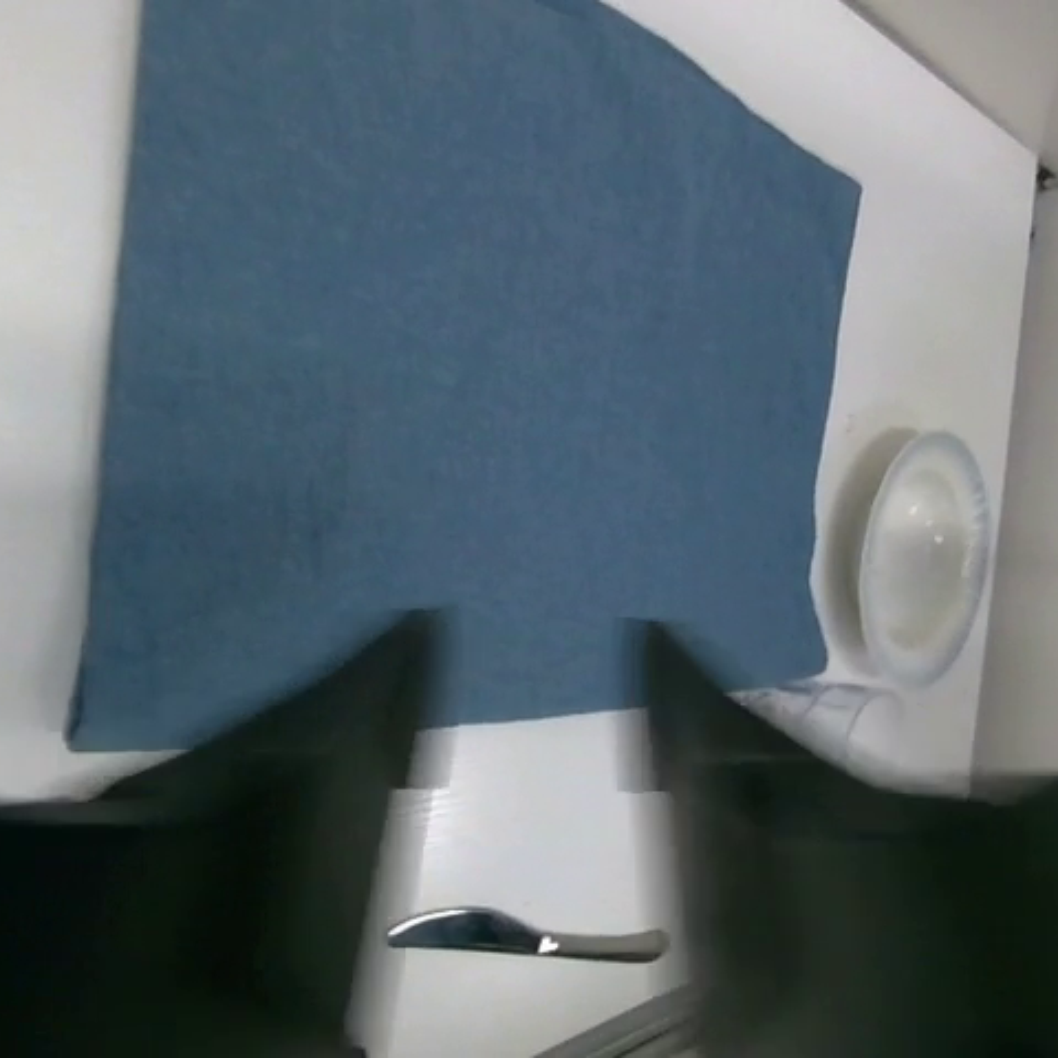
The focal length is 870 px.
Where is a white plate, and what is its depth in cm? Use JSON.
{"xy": [924, 560], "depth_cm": 73.7}
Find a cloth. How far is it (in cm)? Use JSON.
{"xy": [483, 287], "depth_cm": 42.1}
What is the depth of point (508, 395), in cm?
43.8
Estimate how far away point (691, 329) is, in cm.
52.1
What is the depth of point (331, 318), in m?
0.372
